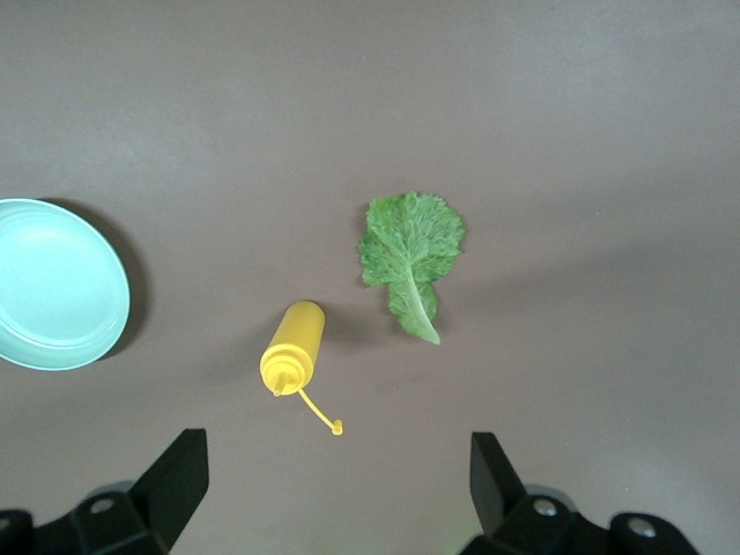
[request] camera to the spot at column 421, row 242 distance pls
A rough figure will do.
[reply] It's 49 centimetres away.
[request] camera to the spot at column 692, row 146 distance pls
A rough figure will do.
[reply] It's 49 centimetres away.
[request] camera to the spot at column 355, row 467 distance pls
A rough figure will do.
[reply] It's 59 centimetres away.
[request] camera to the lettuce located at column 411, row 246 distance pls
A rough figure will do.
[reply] It's 49 centimetres away.
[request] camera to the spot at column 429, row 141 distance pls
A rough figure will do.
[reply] It's 49 centimetres away.
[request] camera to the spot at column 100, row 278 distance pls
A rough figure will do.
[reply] It's 51 centimetres away.
